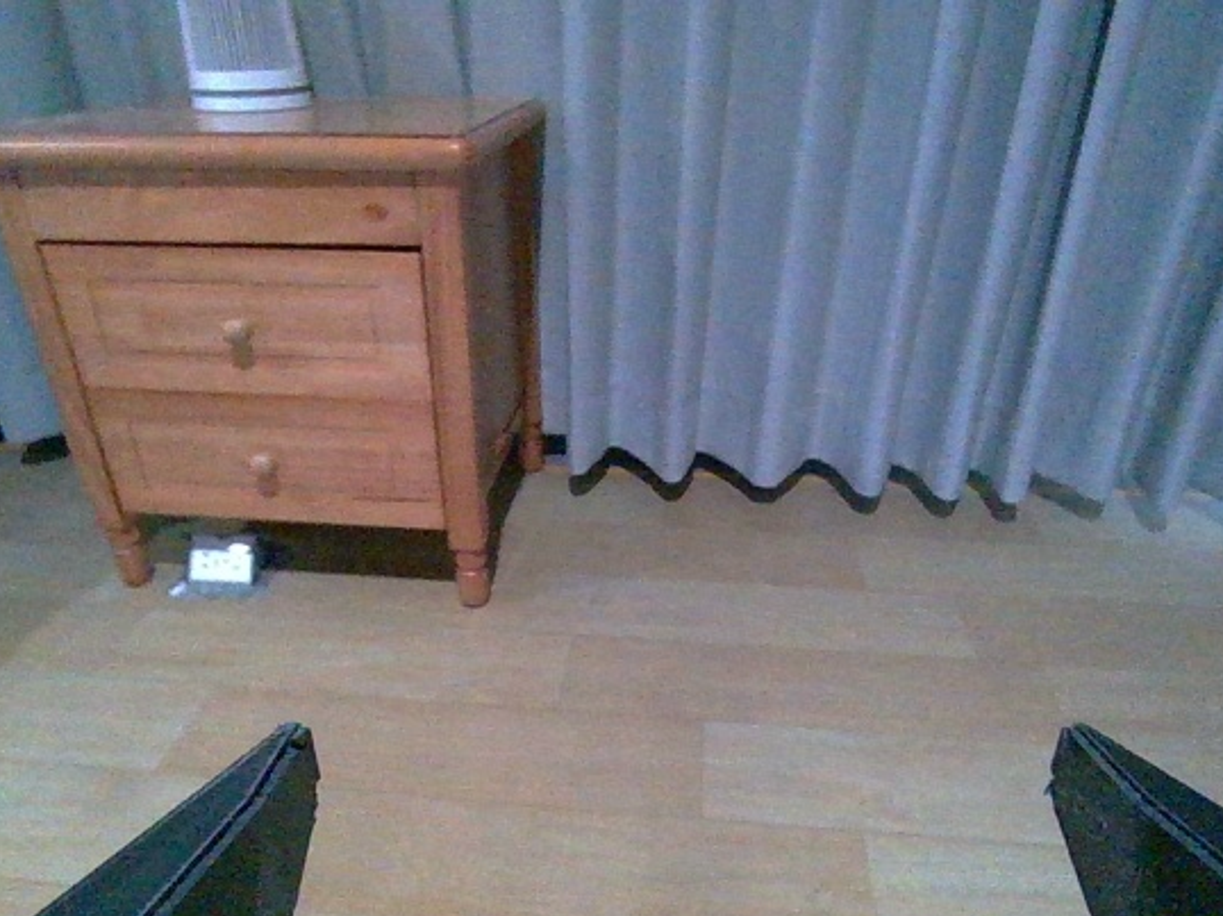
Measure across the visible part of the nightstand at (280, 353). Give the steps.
Actual size: about 53.9 cm
Edges: (42, 353), (537, 353)
Size in the image = 537 - 42 = 495 px
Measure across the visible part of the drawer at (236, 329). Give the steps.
Actual size: about 13.9 cm
Edges: (235, 393), (239, 250)
Size in the image = sqrt((239 - 235)^2 + (393 - 250)^2) = 143 px
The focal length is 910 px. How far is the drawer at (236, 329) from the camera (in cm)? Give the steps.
Depth = focal length * actual size / size in the image = 910 * 13.9 / 143 = 88.5 cm
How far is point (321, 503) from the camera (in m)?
0.952
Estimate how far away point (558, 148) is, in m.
1.018
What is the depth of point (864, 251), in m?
1.048
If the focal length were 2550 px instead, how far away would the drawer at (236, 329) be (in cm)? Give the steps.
Depth = focal length * actual size / size in the image = 2550 * 13.9 / 143 = 247.9 cm
